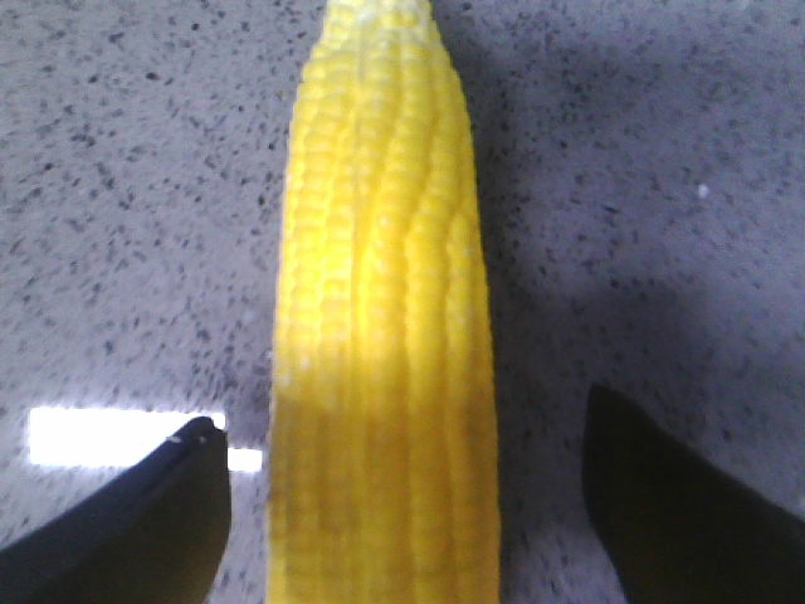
**In which direction and by how much should the end effector translate sideways to align with the corn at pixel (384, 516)? (Unit: millimetres) No need to be exact. Digits only. Use signs: + is right.**
-6

**What up/down adjustment of the end effector, in its own frame, centers it on the corn? (Unit: millimetres) No need to be exact. Digits only. Use signs: + is up.**
-7

